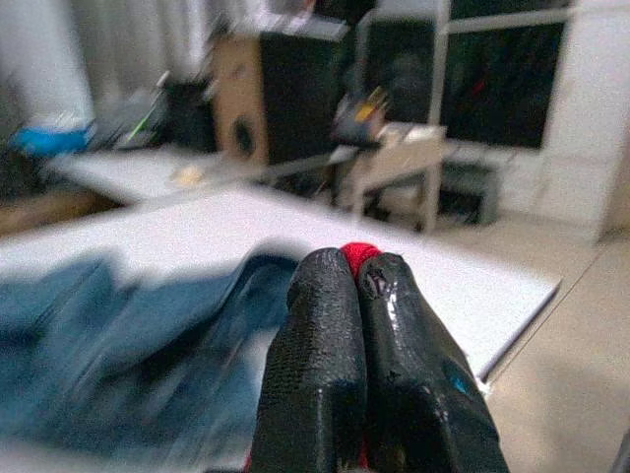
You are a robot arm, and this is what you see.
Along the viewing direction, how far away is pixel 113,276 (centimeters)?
48.5 cm

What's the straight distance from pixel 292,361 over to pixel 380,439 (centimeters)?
1.8 cm

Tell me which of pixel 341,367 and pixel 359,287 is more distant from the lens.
Pixel 359,287

